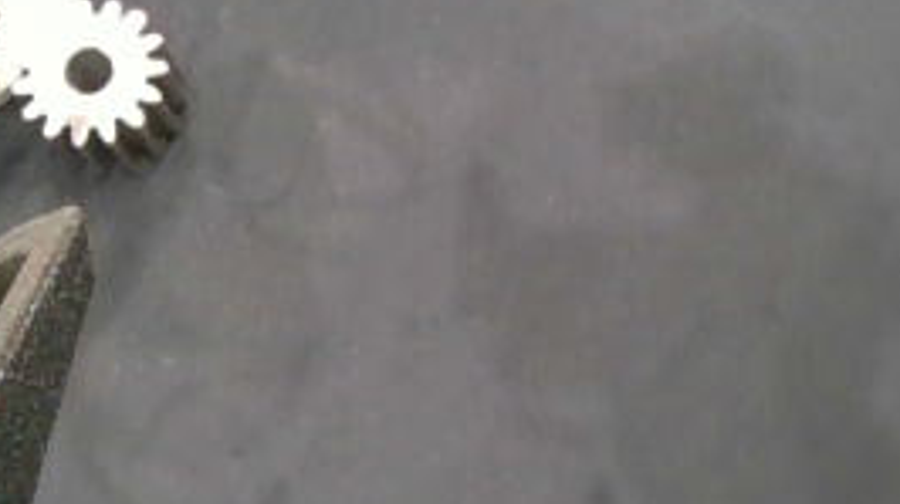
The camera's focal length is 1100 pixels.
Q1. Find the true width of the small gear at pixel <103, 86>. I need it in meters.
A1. 0.055 m

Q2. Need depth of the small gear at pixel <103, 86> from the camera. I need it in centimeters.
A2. 37.6 cm

